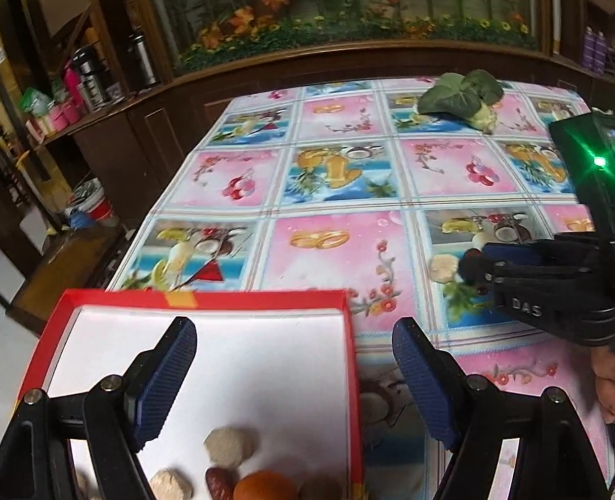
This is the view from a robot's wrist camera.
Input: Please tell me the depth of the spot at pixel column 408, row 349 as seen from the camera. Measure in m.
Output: 0.099
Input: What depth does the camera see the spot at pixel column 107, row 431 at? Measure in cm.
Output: 5.1
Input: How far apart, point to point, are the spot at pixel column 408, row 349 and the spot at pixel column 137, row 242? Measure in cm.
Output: 30.6
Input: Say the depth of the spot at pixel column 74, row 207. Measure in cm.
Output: 136.9
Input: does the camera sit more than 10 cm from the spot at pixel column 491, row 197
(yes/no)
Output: Yes
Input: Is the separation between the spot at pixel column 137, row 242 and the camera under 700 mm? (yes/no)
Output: Yes
